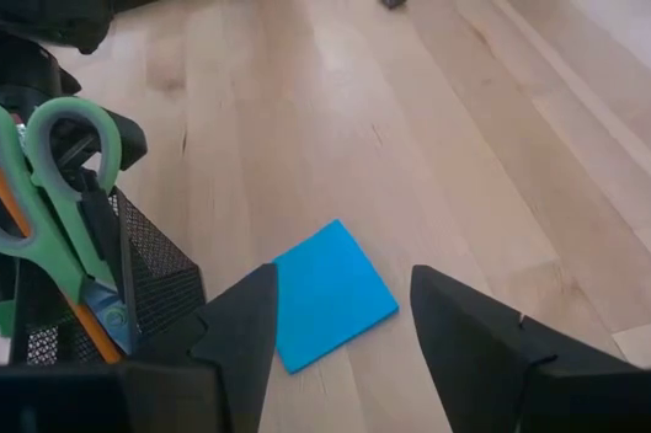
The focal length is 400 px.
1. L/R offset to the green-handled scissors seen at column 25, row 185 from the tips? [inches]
5.8 inches left.
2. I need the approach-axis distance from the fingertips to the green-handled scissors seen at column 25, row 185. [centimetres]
8.3 centimetres.
